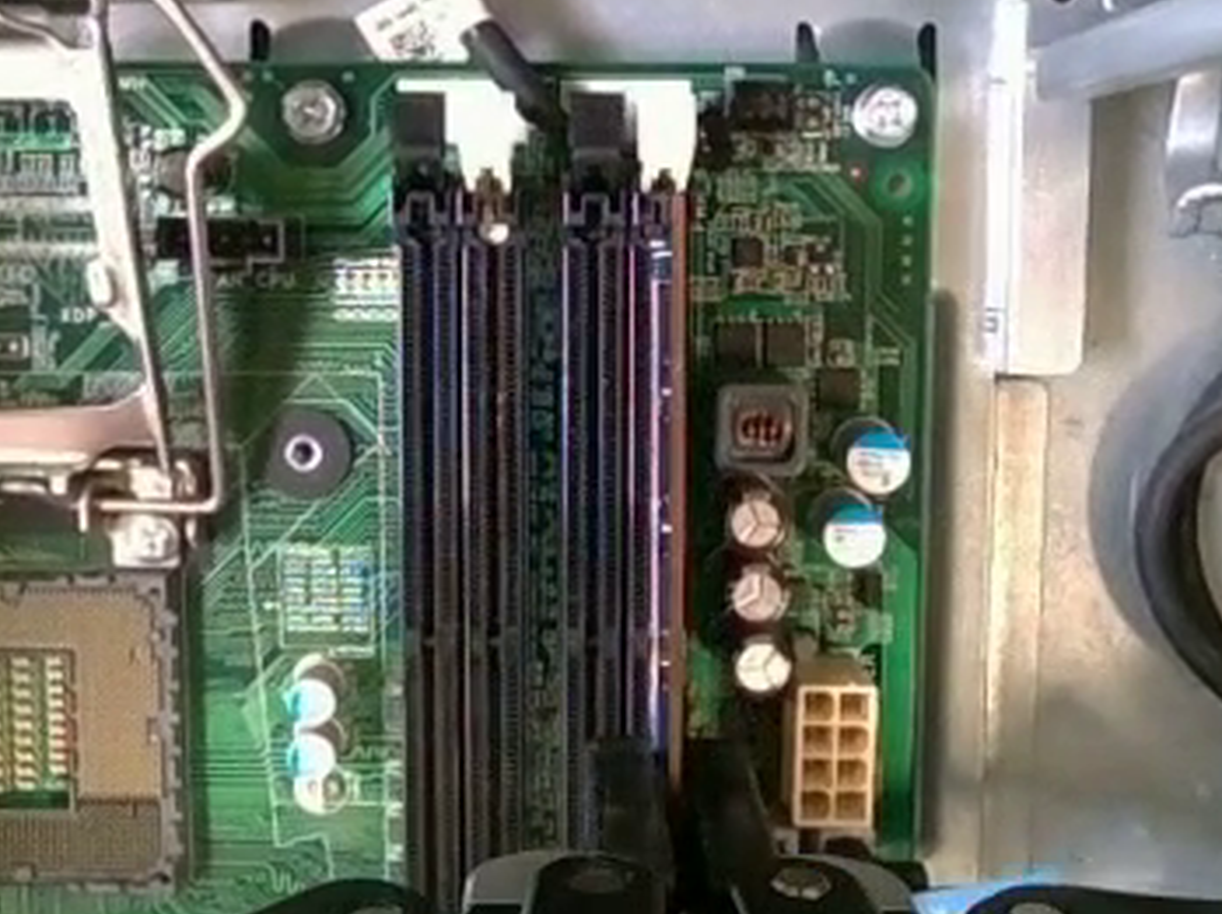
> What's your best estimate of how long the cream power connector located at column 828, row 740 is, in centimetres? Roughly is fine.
My estimate is 2 centimetres.
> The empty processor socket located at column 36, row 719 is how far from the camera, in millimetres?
180 millimetres.
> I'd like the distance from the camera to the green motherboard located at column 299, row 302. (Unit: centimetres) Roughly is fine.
About 18 centimetres.
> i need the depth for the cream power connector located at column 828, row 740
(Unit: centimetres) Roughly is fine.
17 centimetres.
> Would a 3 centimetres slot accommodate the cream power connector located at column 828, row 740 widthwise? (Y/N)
Y.
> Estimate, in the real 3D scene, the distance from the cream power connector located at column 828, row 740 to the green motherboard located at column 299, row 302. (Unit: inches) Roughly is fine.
That's roughly 3 inches.
